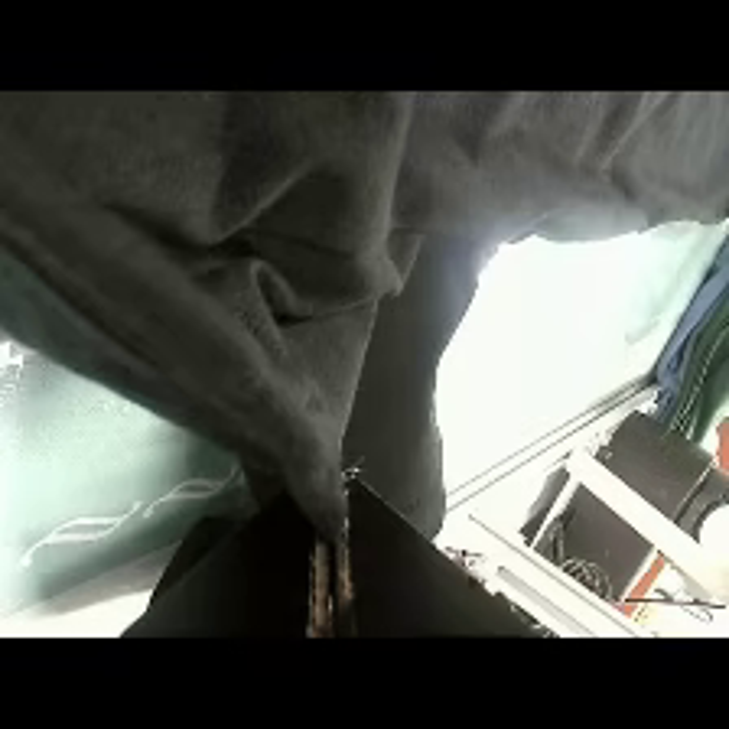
Input: Camera distance of the point at 24,470 (mm)? Return JSON.
Output: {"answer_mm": 162}
Input: Less than 300 millimeters between the lens and the point at 626,401? Return JSON.
Output: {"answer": false}
Input: Quick one: depth of the point at 499,457 (mm)? Return JSON.
Output: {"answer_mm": 445}
Input: The point at 24,470 is how far from the point at 659,483 (mm)? Return JSON.
Output: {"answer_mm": 535}
Input: Out of the point at 47,496 and the point at 659,483, which is closer in? Return JSON.
Output: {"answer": "point at 47,496"}
